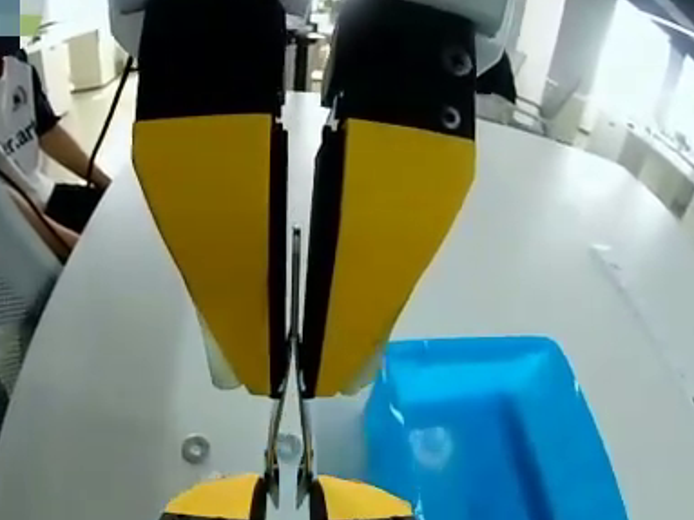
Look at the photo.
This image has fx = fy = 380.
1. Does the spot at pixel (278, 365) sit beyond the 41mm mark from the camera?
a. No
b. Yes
b
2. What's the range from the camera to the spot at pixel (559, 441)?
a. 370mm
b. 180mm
b
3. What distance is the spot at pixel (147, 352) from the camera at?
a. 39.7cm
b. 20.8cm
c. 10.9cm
b
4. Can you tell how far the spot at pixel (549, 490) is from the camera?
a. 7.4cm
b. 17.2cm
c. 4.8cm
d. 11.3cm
b
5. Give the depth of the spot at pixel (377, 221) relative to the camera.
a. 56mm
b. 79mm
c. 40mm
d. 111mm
a
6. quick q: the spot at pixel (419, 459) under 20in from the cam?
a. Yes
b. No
a
